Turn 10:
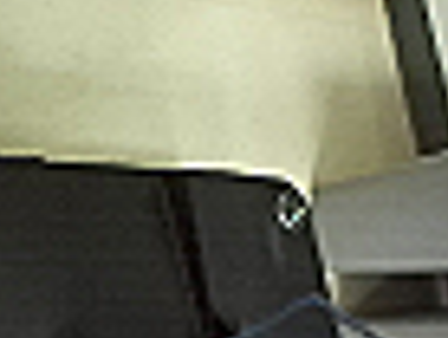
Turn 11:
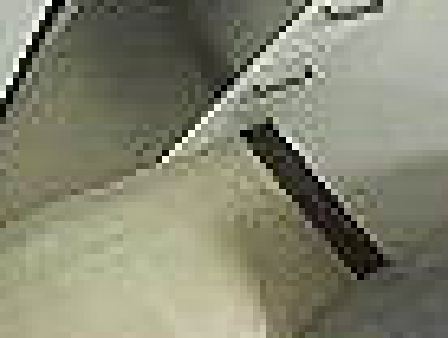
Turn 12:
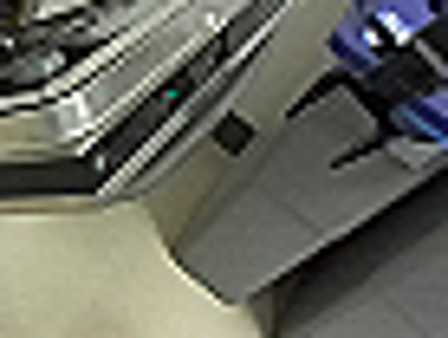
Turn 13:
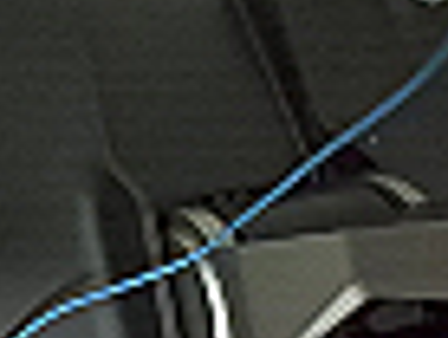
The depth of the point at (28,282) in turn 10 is 589 mm.
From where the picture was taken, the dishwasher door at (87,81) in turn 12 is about 447 mm away.
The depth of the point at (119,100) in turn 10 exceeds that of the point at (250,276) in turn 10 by 286 mm.
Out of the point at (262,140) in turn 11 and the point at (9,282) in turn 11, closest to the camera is the point at (9,282) in turn 11.
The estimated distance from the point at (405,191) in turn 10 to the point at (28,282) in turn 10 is 794 mm.
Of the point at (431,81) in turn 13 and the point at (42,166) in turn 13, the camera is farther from the point at (431,81) in turn 13.
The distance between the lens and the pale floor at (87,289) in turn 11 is 1248 mm.
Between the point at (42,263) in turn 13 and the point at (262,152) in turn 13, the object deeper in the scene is the point at (262,152) in turn 13.
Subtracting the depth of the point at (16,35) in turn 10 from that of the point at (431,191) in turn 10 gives 170 mm.
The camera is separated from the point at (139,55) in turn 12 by 505 mm.
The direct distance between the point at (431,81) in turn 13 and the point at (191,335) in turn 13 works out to 370 mm.
